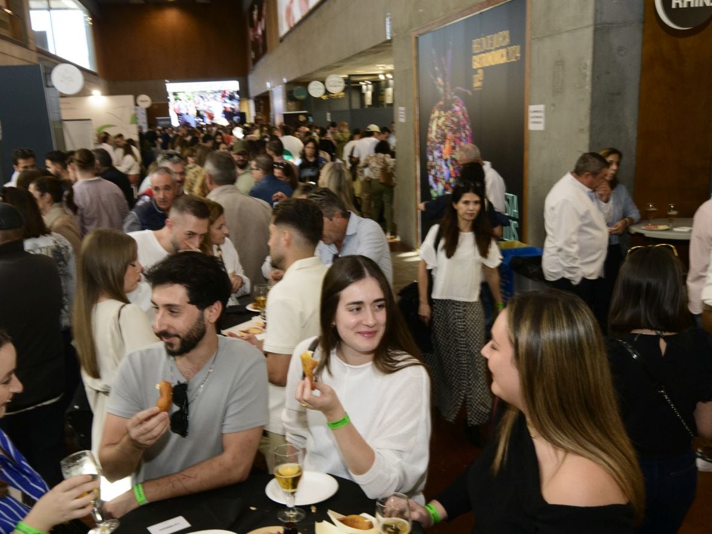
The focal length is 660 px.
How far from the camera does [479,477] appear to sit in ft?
5.62

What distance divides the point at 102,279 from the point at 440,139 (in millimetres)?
6726

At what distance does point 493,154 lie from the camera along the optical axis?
7381 mm

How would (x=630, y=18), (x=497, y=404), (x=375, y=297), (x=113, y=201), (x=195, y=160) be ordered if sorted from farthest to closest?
(x=195, y=160) > (x=113, y=201) > (x=630, y=18) > (x=497, y=404) > (x=375, y=297)

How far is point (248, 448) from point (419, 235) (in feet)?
25.9

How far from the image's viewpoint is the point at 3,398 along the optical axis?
1754 mm

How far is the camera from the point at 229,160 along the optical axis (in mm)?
5628

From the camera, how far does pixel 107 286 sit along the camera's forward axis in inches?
117

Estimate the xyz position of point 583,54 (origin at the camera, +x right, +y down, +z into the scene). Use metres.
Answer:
(1.81, -1.68, 5.39)

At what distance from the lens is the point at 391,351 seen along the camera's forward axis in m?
2.27

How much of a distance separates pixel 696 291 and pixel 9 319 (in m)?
4.42

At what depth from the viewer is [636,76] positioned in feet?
17.6

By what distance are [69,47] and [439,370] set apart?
22083 mm

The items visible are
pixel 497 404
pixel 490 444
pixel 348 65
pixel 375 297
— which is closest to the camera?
pixel 490 444

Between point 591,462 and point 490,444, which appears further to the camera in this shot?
point 490,444

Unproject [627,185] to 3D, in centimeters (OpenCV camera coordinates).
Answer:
(225, -67, 554)

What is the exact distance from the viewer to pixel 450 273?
443 cm

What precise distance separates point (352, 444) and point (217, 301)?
29.5 inches

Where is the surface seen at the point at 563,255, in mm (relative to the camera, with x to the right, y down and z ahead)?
(1603, -78, 5141)

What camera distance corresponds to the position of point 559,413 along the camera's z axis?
148 cm

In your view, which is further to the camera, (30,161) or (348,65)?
(348,65)

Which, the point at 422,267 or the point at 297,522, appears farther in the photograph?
the point at 422,267

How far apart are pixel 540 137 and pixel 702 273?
2.08m
